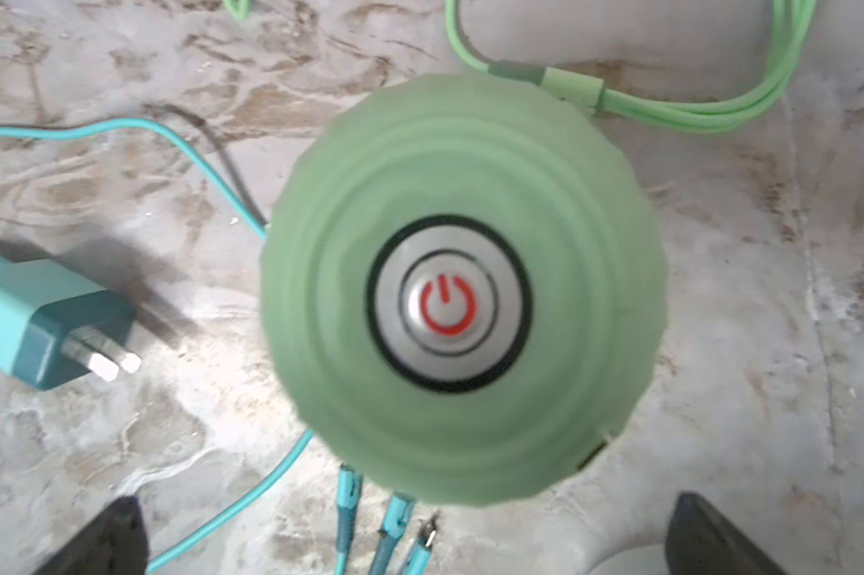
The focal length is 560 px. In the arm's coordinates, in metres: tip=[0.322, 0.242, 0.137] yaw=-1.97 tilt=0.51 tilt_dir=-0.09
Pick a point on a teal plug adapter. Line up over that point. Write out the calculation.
Teal plug adapter: at (37, 318)
Where the gripper would land: (418, 506)
Offset right in the picture ≈ -0.143 m
Offset up in the picture ≈ 0.017 m
Picture right, in the arm's axes = (cos(yaw), sin(yaw)) = (cos(-1.97), sin(-1.97)) = (-0.389, -0.921)
Picture up, in the arm's axes = (-sin(yaw), cos(yaw)) = (0.921, -0.389)
Move = offset right × picture right + offset up × picture up = -0.143 × (-0.389, -0.921) + 0.017 × (0.921, -0.389) = (0.071, 0.125) m
Target = tip + move = (0.322, 0.242) + (0.071, 0.125) = (0.393, 0.367) m
Distance to move = √(0.071² + 0.125²) = 0.144 m
Already lined up (within 0.02 m)? 0.144 ≥ 0.02, so no
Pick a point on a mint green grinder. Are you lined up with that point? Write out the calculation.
Mint green grinder: at (467, 261)
Where the gripper would land: (418, 506)
Offset right in the picture ≈ 0.009 m
Offset up in the picture ≈ 0.042 m
Picture right, in the arm's axes = (cos(yaw), sin(yaw)) = (cos(-1.97), sin(-1.97)) = (-0.389, -0.921)
Picture up, in the arm's axes = (-sin(yaw), cos(yaw)) = (0.921, -0.389)
Move = offset right × picture right + offset up × picture up = 0.009 × (-0.389, -0.921) + 0.042 × (0.921, -0.389) = (0.035, -0.025) m
Target = tip + move = (0.322, 0.242) + (0.035, -0.025) = (0.357, 0.217) m
Distance to move = √(0.035² + (-0.025)²) = 0.043 m
Lined up (within 0.02 m)? 0.043 ≥ 0.02, so no
